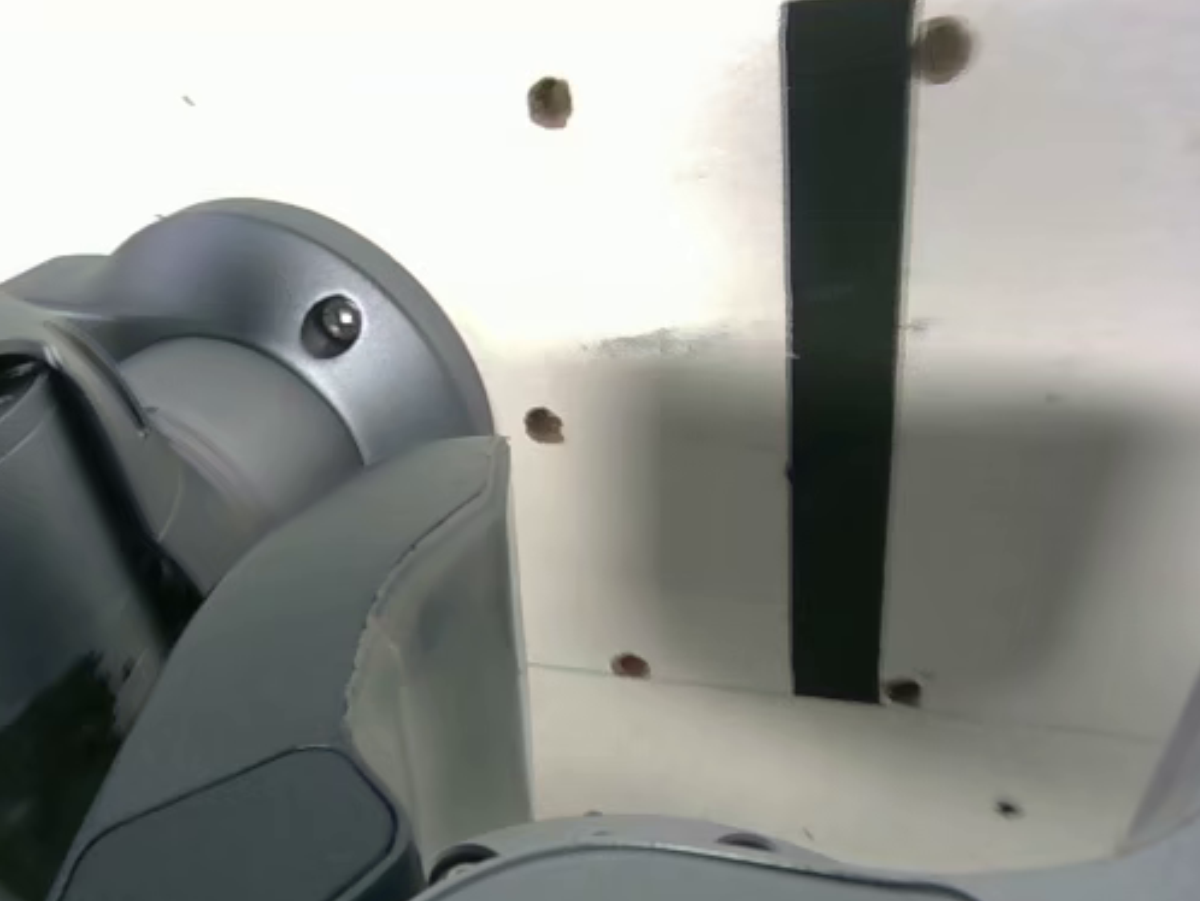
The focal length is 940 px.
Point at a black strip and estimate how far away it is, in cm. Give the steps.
Position in the image: (846, 338)
Opposite edges: (790, 340), (900, 345)
Apparent size = √((900 − 790)² + (345 − 340)²) = 110 px
Real size ≈ 2.0 cm
Depth = focal length × real size ÷ apparent size = 940 × 2.0 ÷ 110 = 17.1 cm
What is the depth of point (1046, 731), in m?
0.210
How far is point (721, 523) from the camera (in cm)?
20.8
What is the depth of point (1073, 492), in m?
0.178
